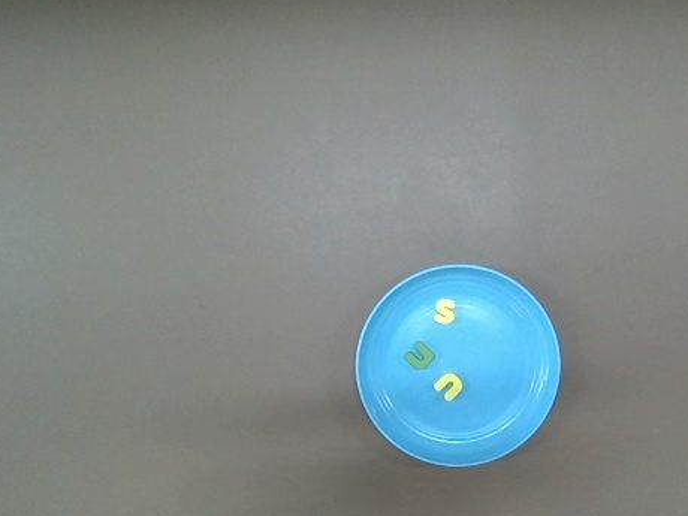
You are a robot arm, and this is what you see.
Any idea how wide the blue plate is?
0.196 m
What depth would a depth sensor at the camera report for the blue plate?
0.576 m
